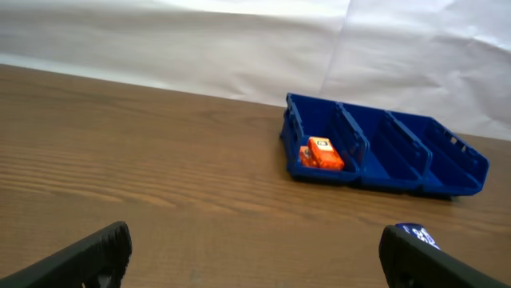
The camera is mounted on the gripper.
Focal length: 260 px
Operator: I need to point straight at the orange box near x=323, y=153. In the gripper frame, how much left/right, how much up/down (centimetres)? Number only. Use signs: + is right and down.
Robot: 9, 11
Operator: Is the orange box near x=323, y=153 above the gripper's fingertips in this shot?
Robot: yes
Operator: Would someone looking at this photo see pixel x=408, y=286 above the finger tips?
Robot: no
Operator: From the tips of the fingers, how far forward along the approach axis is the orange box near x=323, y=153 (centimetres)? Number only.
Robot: 28
